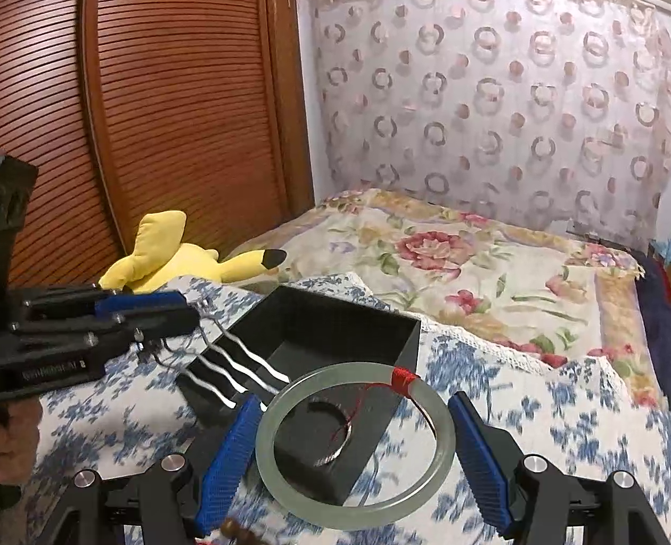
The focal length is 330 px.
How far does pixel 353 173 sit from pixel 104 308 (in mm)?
2197

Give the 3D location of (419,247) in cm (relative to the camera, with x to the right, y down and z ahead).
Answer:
(27.7, -8.7, 106.8)

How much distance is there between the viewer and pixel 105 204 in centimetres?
74.7

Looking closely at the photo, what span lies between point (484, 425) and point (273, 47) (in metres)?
1.403

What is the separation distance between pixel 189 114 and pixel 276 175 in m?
0.489

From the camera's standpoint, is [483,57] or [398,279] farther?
[483,57]

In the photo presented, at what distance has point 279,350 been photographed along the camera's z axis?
0.963 feet

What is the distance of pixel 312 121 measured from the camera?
210.9 centimetres

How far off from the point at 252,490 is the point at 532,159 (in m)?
1.979

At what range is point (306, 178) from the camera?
2137mm

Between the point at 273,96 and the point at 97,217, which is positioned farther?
the point at 273,96

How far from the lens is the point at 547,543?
0.037 m

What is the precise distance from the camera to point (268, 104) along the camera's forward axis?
3.809ft

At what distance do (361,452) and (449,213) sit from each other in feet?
4.117

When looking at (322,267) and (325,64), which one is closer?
(322,267)

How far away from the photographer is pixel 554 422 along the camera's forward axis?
18.7 centimetres

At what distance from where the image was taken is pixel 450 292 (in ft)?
2.689

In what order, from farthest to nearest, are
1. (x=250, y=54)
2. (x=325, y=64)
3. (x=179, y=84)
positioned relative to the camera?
(x=325, y=64) → (x=250, y=54) → (x=179, y=84)

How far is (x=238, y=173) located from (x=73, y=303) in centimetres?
106.8

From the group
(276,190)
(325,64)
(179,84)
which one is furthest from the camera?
(325,64)

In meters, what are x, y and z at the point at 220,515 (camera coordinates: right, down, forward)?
(-0.031, 0.061, 0.064)

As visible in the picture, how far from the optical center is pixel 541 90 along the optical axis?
133.5cm

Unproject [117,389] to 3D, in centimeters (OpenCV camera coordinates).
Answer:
(-22.6, 11.0, 26.6)
